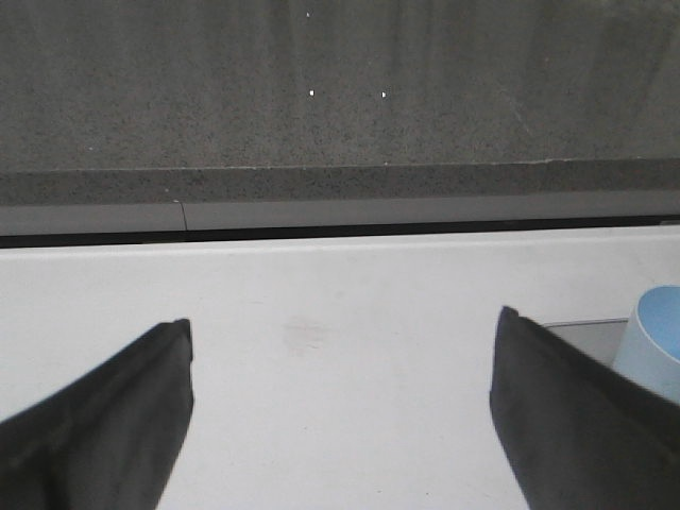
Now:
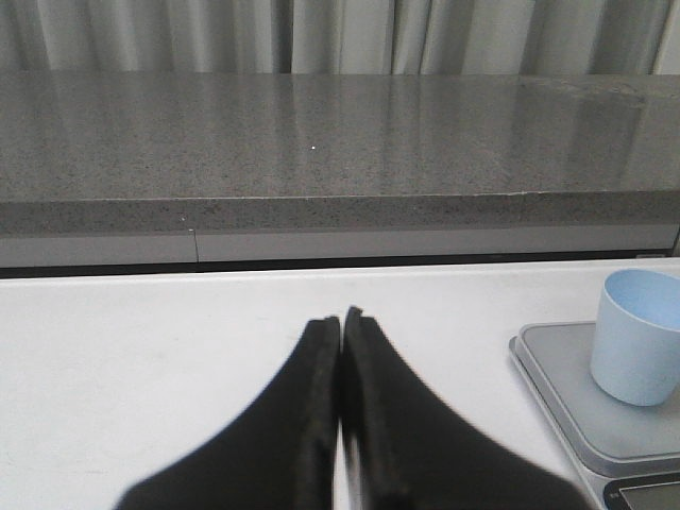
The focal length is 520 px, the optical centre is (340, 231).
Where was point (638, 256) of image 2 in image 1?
[662, 223]
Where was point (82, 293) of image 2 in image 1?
[63, 270]
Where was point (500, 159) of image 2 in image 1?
[523, 111]
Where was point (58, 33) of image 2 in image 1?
out of view
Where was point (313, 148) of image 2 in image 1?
[312, 93]
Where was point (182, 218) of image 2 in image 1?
[165, 189]
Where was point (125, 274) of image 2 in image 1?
[109, 243]
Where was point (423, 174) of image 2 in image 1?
[435, 133]
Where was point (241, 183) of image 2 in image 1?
[231, 146]
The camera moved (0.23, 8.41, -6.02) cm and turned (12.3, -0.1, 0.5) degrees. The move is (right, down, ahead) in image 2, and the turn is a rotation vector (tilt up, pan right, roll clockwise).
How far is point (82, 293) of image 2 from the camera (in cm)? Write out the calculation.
Same point in image 1: (63, 270)
Lens distortion: small
Corrected for the turn = (63, 270) rotated by (-12.3, 0.1, -0.5) degrees = (54, 388)
Parallax in y = 388 - 293 = 95 px
Pixels from centre = 388 - 231 = 157 px
Depth = (focal length * move down - pixels from centre * move ahead) / parallax = (520 * 8.41 - 157 * (-6.02)) / 95 = (4373.2 - (-945.14)) / 95 = 5318.34 / 95 = 56.0 cm
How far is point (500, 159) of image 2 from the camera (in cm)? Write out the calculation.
Same point in image 1: (523, 111)
Lens distortion: small
Corrected for the turn = (523, 111) rotated by (-12.3, 0.1, -0.5) degrees = (519, 223)
Parallax in y = 223 - 159 = 64 px
Pixels from centre = 223 - 231 = -8 px
Depth = (focal length * move down - pixels from centre * move ahead) / parallax = (520 * 8.41 - (-8) * (-6.02)) / 64 = (4373.2 - 48.16) / 64 = 4325.04 / 64 = 67.6 cm
